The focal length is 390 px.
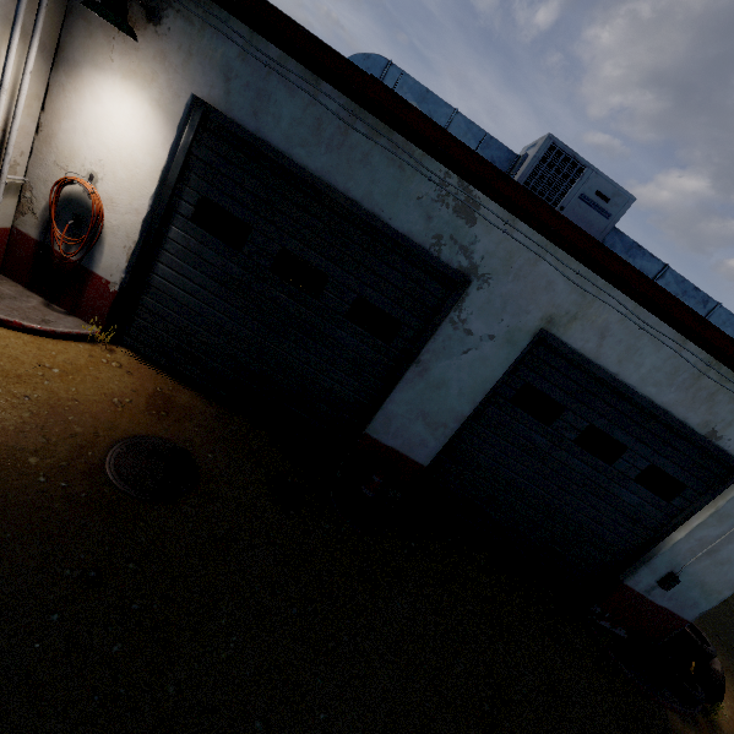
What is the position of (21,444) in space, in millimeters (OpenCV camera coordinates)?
(-3068, 687, 3432)

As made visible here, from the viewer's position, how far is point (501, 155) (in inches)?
205

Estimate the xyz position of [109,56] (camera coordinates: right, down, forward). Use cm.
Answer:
(-264, -318, 402)

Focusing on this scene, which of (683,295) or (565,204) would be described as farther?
(683,295)

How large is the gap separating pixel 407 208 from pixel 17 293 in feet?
15.8

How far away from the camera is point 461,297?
4.69m

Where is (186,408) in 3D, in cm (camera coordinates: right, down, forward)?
(-232, 54, 502)

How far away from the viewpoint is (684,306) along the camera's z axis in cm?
445

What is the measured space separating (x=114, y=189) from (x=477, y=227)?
13.6ft

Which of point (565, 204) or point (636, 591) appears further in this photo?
point (636, 591)

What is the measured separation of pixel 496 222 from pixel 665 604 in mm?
6346

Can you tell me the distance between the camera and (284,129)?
4.15 metres

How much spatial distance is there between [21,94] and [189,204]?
169 cm

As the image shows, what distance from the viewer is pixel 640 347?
4717mm

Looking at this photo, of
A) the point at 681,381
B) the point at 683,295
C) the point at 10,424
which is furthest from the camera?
the point at 683,295

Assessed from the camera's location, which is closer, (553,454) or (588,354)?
(588,354)

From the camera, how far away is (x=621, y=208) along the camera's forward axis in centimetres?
507

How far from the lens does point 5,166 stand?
4077 millimetres

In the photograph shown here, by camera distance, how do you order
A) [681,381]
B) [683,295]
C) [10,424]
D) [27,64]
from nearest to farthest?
[10,424], [27,64], [681,381], [683,295]

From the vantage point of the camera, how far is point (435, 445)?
5.34 meters

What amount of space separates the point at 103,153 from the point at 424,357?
4.32 m

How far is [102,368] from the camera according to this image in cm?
475

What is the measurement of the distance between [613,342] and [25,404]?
6.36 m
